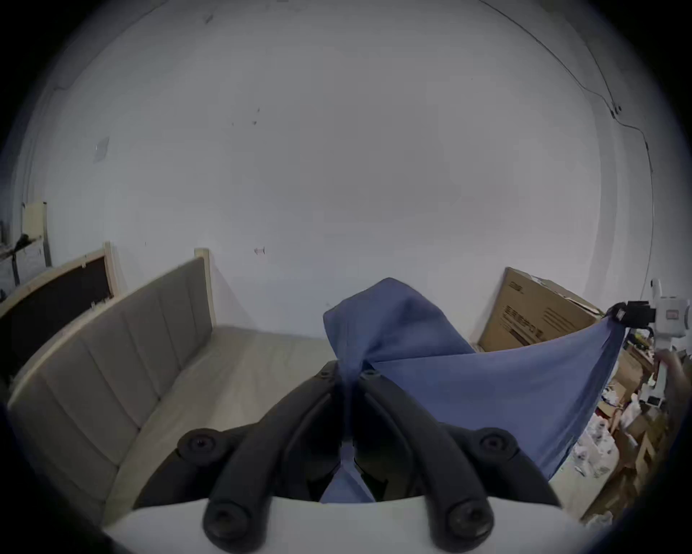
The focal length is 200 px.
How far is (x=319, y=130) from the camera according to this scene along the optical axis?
0.664 meters

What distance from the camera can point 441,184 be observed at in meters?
0.758

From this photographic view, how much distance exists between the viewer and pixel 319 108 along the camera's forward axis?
62.8 centimetres

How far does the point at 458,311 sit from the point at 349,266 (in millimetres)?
639

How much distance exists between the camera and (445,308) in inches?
37.87

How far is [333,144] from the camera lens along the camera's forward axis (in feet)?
2.258

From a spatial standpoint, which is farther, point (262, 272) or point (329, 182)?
point (262, 272)

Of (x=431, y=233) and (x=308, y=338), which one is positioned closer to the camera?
(x=431, y=233)

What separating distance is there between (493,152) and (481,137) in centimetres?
9.7

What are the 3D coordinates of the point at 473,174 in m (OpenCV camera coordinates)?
(0.578, -0.470, 0.740)

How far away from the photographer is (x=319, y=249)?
83.0cm

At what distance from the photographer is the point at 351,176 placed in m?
0.737

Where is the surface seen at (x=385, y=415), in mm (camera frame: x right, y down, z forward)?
(15, 51, 65)

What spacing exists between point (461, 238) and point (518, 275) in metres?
0.398

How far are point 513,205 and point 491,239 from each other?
23.9 centimetres

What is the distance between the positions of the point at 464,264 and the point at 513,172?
0.579m

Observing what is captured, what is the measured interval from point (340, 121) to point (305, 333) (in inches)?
37.65

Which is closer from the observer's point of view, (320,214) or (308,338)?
(320,214)

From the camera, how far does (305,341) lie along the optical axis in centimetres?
93.2

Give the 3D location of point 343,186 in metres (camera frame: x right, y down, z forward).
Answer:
(-0.012, -0.358, 0.749)

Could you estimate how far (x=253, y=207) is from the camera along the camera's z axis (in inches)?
29.64
